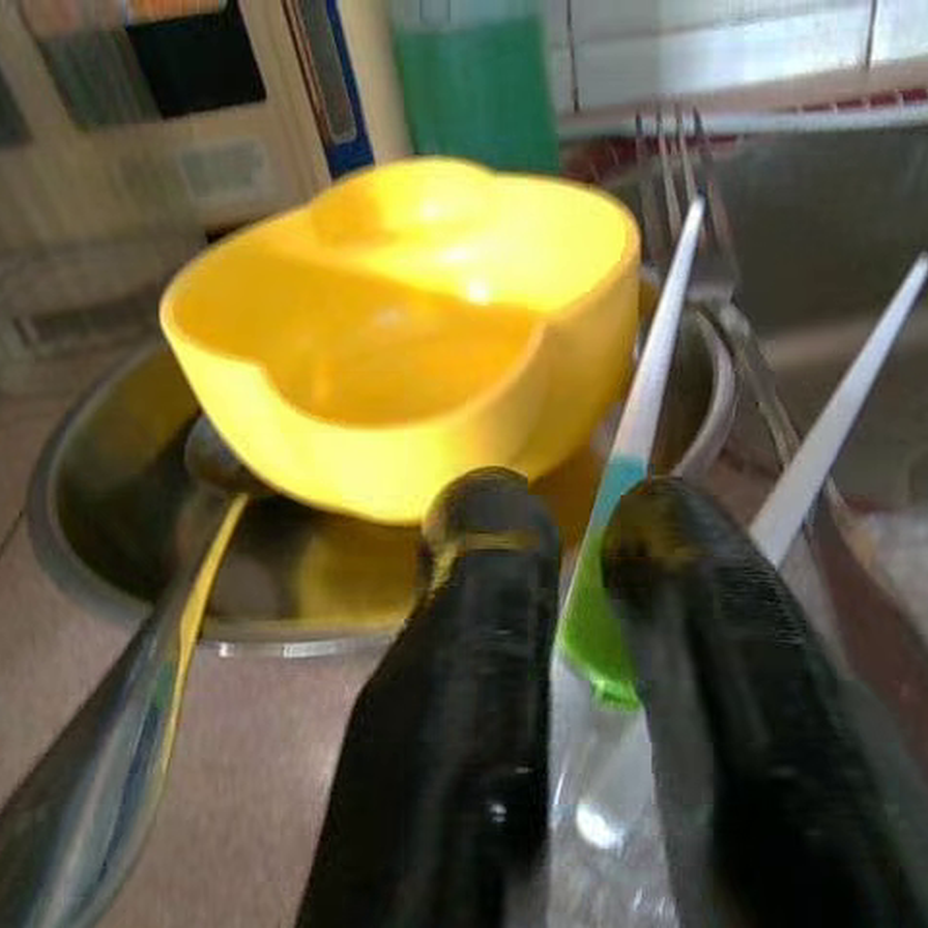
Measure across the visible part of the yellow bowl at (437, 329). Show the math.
Physical size ≈ 10.1 cm
Edges: (223, 436), (636, 230)
Size in pixels = √((636 - 223)² + (436 - 230)²) = 462 px
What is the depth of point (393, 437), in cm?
12.8
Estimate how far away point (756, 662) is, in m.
0.063
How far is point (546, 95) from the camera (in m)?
0.312
